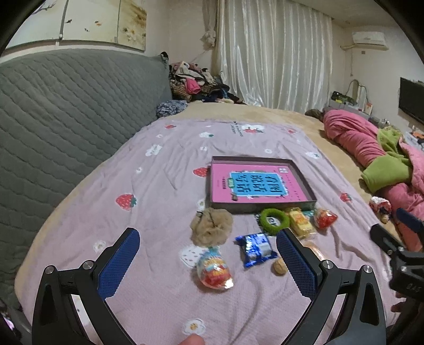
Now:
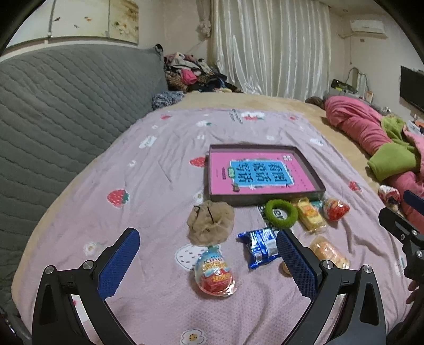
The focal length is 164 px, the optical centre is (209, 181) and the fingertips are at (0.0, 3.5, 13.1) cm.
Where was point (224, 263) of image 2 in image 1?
[223, 261]
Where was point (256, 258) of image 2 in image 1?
[250, 259]
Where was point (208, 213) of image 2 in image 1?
[210, 218]
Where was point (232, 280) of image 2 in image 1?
[229, 276]
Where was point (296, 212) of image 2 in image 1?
[288, 220]
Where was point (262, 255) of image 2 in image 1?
[256, 256]
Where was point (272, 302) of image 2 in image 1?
[263, 296]
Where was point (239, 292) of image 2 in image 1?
[235, 287]
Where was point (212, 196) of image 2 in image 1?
[213, 204]
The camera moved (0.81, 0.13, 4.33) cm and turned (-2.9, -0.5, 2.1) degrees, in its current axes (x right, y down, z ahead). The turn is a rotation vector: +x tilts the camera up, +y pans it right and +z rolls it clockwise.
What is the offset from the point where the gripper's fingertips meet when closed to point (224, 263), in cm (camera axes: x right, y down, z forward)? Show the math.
In image 1: (223, 261)
Lens distortion: too large to triangulate
Depth by eye ≈ 21.4 cm
Right of the camera ≈ 2.2 cm
Down from the camera ≈ 11.7 cm
Offset = (right, down, depth) - fingertips = (2.2, 11.7, 21.4) - (0.0, 3.5, 13.1) = (2.2, 8.2, 8.3) cm
Would closing now pinch that exact spot? no
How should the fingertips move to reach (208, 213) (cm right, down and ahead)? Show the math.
In image 1: (210, 218)
Lens distortion: small
With the camera's turn undone = (210, 218) rotated by (2.9, 0.5, -2.1) degrees = (213, 209)
Disparity in x = 213 - 208 = 5 px, too small to triangulate
Depth by eye ≈ 28.7 cm
Right of the camera = (x - centre x) · depth / focal length = (208 - 209) · 28.7 / 164 = -0.2 cm
Down from the camera = (y - centre y) · depth / focal length = (213 - 181) · 28.7 / 164 = 5.6 cm
Offset = (right, down, depth) - fingertips = (-0.2, 5.6, 28.7) - (0.0, 3.5, 13.1) = (-0.2, 2.1, 15.6) cm
Would closing now pinch that exact spot? no
